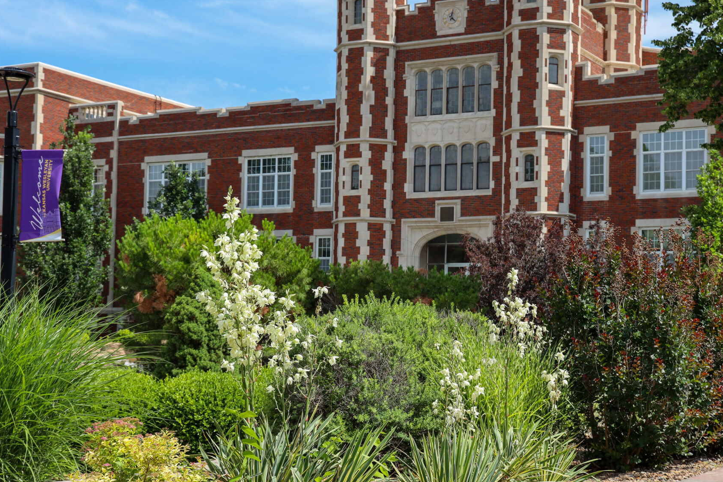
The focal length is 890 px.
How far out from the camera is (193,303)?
12.9 metres

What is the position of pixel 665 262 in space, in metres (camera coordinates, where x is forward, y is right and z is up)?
(8.09, 2.80, -0.20)

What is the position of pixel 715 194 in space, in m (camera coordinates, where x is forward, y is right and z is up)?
(24.68, 9.97, 1.31)

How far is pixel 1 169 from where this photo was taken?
3531 cm

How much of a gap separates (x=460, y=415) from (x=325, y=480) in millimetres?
1229

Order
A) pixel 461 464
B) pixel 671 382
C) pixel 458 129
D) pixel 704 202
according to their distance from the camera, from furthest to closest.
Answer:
pixel 458 129 > pixel 704 202 > pixel 671 382 > pixel 461 464

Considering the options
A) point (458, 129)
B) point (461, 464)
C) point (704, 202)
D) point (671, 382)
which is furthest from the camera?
point (458, 129)

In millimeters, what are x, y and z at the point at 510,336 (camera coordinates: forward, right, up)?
(8660, 1463, -939)

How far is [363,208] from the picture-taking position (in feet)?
97.9

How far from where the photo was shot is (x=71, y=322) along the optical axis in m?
7.21

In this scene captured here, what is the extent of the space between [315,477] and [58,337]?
2.42 meters

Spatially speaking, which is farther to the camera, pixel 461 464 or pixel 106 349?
pixel 106 349

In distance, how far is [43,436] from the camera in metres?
6.31

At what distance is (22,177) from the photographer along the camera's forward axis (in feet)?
43.1

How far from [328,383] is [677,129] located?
2239 cm

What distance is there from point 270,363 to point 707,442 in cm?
402

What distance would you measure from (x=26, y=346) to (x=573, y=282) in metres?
4.52

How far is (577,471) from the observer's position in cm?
668

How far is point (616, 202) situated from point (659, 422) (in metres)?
21.1

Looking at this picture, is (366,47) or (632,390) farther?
(366,47)

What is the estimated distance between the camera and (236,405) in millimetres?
8324

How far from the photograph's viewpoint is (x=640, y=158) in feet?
89.6
